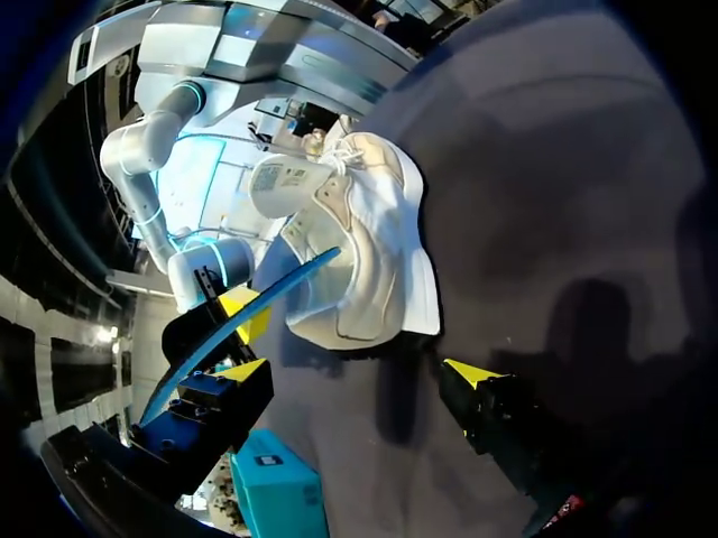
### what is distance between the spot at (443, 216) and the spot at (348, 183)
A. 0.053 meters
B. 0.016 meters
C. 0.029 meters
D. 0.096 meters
D.

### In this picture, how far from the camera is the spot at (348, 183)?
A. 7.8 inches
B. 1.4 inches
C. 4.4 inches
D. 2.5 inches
A.

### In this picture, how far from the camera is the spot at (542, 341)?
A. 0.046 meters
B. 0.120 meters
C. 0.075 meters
B.

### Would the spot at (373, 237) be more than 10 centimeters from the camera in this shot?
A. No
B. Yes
B.

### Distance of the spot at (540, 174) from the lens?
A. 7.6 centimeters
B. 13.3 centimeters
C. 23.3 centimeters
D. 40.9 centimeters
B.

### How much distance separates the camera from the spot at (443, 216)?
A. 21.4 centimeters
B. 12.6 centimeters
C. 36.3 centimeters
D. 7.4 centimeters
A.

